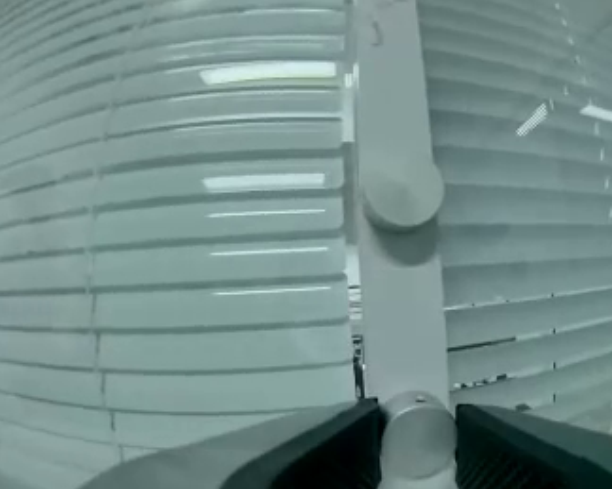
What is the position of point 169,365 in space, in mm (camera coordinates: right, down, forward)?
(-72, 58, 143)

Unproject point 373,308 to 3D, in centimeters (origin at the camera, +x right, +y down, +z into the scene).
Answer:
(2.6, 2.6, 11.0)

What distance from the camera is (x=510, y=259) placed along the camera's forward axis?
0.124m

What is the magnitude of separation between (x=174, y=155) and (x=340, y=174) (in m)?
0.089

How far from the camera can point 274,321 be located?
13.8 centimetres

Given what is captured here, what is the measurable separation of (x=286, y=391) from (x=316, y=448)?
7.3 cm

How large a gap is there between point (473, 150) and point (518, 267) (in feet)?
0.233

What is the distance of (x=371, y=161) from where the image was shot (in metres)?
0.116

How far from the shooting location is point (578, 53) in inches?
5.38

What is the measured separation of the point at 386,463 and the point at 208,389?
92 millimetres

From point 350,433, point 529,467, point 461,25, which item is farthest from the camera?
point 461,25

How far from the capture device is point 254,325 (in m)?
0.139

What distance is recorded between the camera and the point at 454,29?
0.148 meters

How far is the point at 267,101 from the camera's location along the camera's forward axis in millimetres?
153

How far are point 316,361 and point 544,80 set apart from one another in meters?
0.232

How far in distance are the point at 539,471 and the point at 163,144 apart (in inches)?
7.99

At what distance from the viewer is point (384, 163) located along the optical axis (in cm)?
10.5

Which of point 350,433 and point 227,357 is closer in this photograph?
point 350,433

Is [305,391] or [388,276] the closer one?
[388,276]

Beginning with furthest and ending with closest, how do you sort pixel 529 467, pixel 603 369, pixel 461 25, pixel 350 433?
pixel 461 25
pixel 603 369
pixel 350 433
pixel 529 467

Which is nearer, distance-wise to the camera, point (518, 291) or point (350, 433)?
point (350, 433)

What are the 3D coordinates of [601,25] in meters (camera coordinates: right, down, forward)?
(0.251, -0.227, 0.138)

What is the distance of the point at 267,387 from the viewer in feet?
0.442
